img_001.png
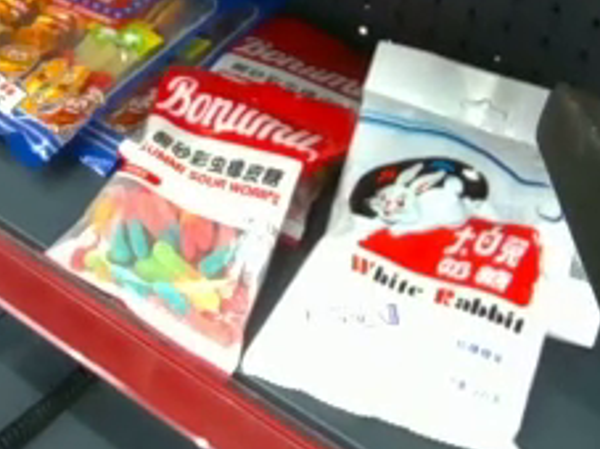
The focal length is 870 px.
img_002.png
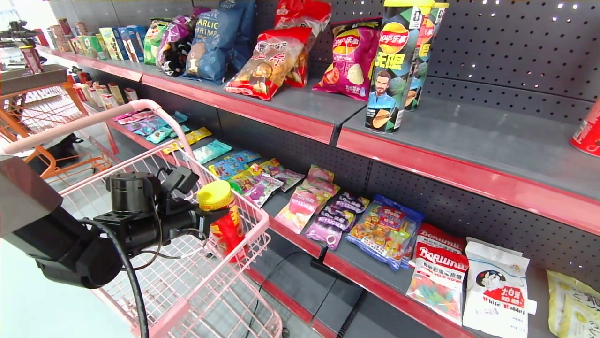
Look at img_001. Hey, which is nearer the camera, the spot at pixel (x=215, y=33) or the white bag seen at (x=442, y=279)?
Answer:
The white bag seen at (x=442, y=279).
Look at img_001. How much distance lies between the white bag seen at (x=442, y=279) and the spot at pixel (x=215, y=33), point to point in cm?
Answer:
24.9 cm.
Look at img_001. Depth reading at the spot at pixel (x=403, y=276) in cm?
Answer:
47.4 cm.
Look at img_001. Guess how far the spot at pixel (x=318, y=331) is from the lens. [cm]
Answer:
46.3 cm.
